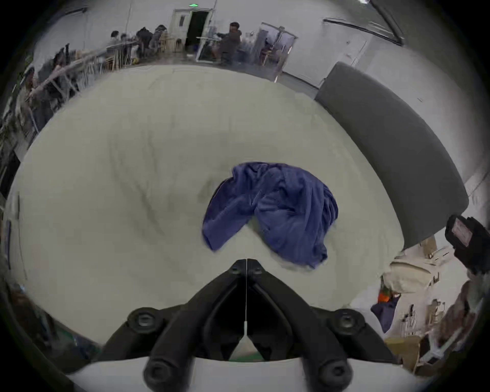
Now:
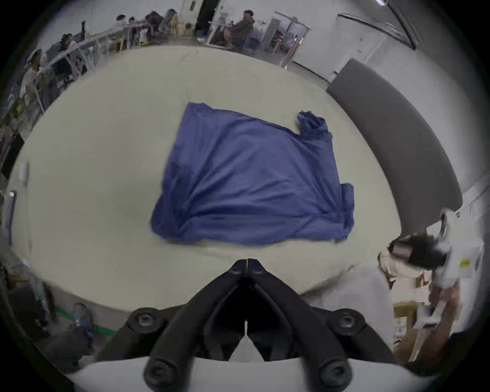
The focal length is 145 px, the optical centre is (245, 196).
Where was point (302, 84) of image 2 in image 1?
[287, 93]
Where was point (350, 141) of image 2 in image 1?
[342, 152]
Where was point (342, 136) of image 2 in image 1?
[332, 148]
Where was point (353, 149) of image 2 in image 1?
[346, 162]
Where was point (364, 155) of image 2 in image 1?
[359, 166]
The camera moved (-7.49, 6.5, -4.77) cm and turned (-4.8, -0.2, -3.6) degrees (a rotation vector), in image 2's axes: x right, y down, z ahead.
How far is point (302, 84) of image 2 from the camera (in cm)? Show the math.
In image 1: (287, 93)
Lens distortion: too large to triangulate
Depth by eye ≈ 76.7 cm
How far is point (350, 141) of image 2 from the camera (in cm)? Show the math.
In image 1: (342, 152)
Lens distortion: too large to triangulate
Depth by eye ≈ 59.5 cm
